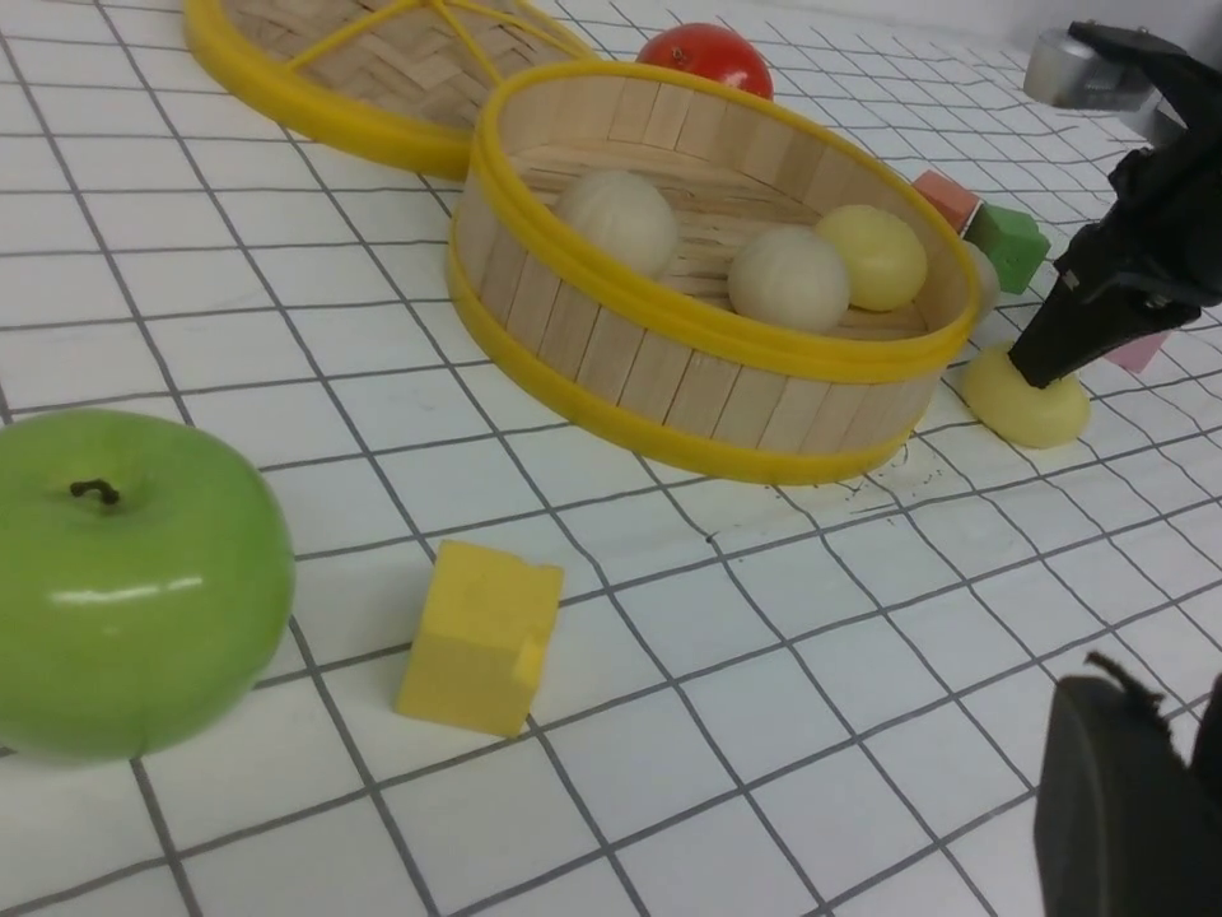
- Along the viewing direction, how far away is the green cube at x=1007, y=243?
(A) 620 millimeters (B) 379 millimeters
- (A) 620 millimeters
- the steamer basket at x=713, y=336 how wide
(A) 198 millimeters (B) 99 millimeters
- (A) 198 millimeters
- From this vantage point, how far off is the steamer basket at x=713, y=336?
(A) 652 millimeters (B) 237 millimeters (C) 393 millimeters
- (C) 393 millimeters
